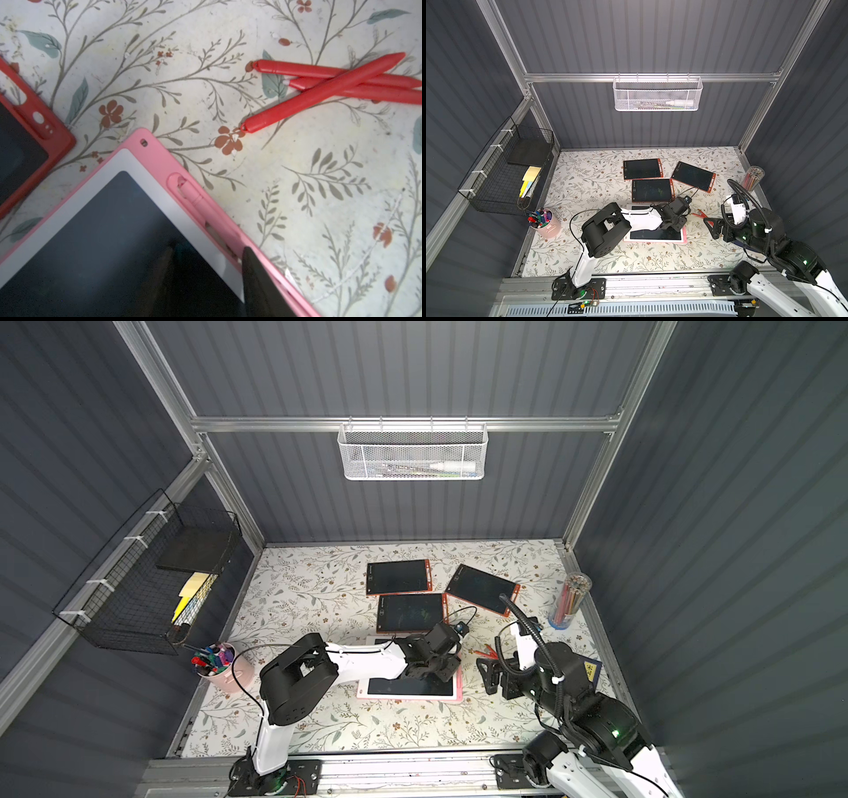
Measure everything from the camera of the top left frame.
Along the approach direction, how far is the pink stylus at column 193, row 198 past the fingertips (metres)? 0.020 metres.
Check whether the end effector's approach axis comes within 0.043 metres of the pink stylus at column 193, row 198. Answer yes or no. Yes.
